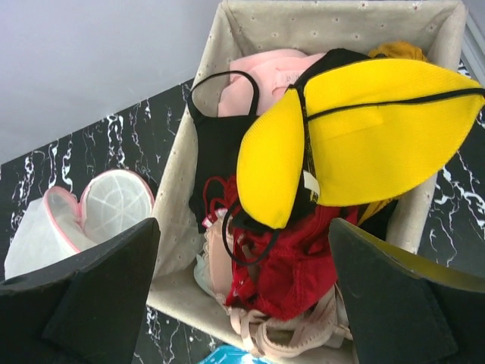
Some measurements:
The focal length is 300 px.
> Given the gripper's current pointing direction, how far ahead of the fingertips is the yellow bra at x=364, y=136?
Roughly 109mm.
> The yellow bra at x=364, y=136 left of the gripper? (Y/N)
N
